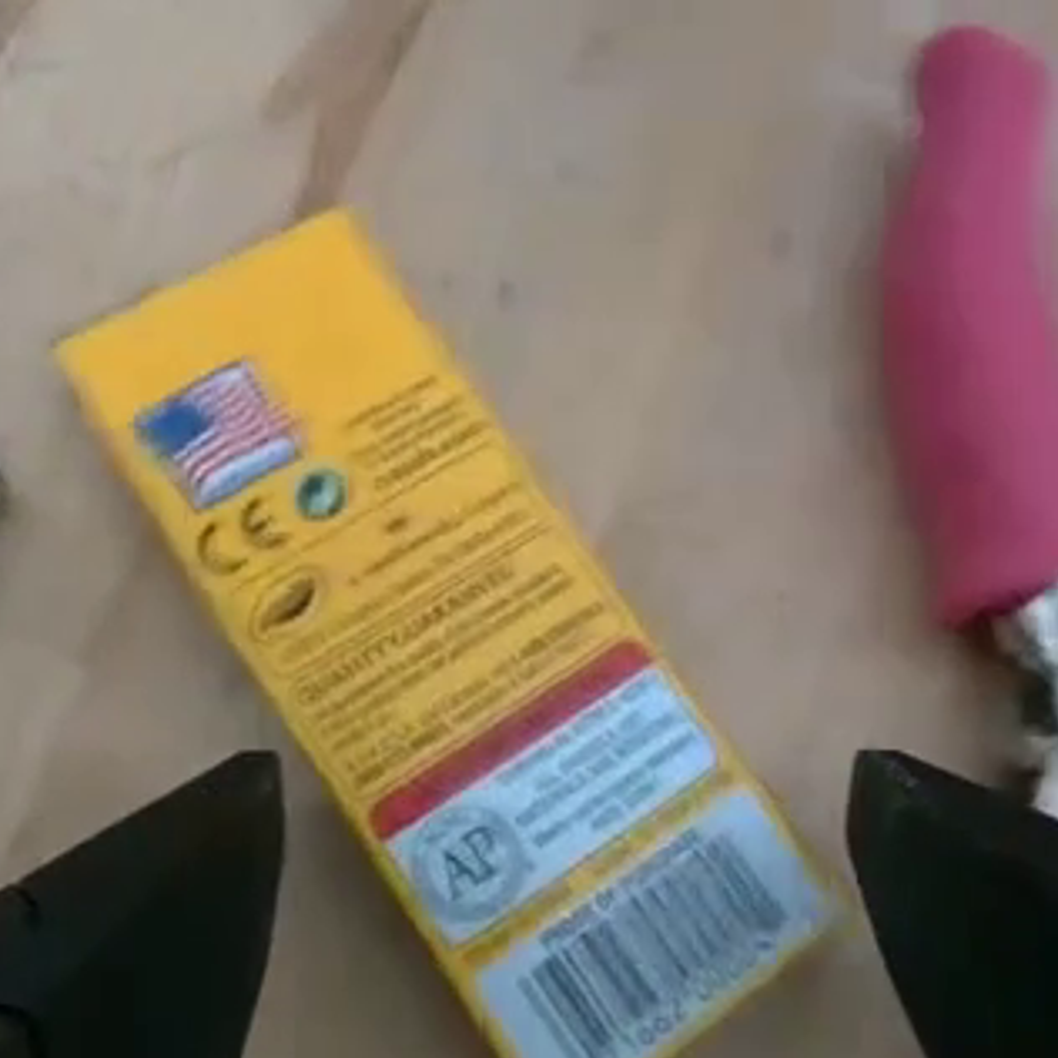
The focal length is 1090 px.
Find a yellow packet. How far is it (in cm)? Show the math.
Position in the image: (457, 684)
Edges: (201, 275), (705, 1030)
Span in pixels = √((705 − 201)² + (1030 − 275)²) = 908 px
Real span ≈ 9.6 cm
Distance from the camera = focal length × real span ÷ span in pixels = 1090 × 9.6 ÷ 908 = 11.5 cm
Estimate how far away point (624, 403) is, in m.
0.134
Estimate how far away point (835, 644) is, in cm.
12.7
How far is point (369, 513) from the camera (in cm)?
11.5
